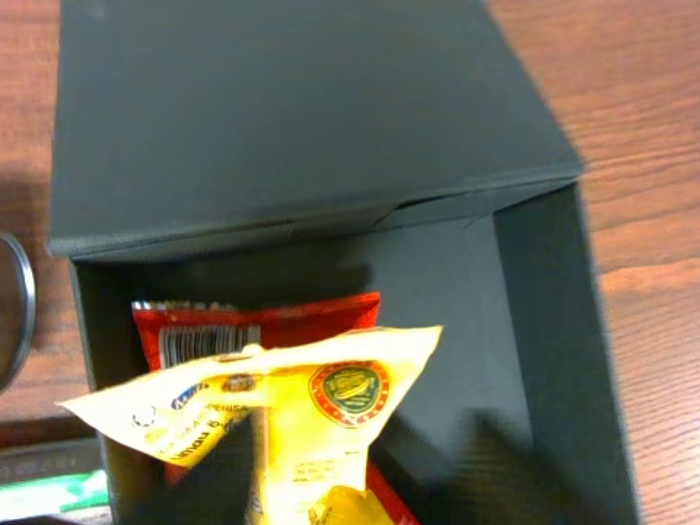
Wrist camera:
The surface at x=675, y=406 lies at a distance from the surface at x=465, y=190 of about 22.1 cm.
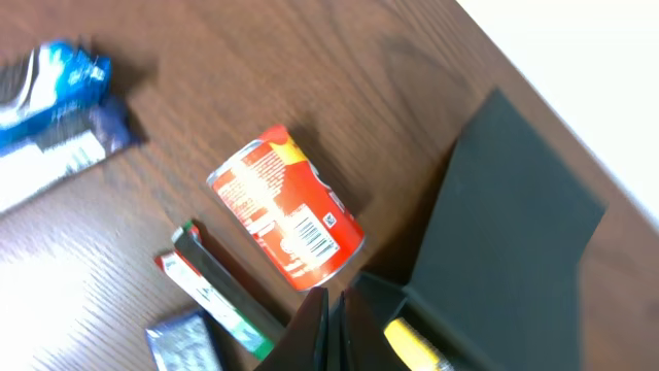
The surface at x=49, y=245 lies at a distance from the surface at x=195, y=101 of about 14.7 cm.
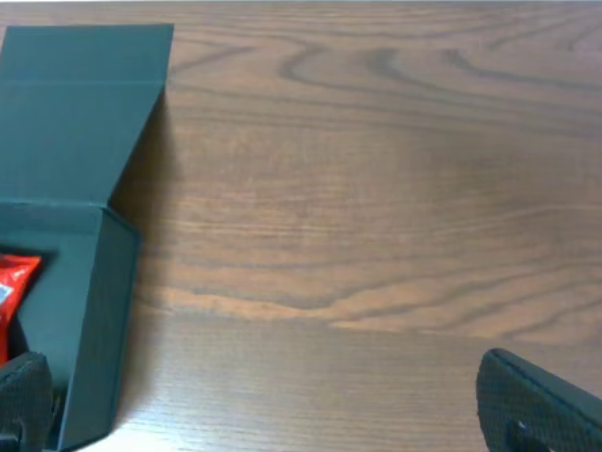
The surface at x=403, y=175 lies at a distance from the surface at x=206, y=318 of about 22.7 cm.
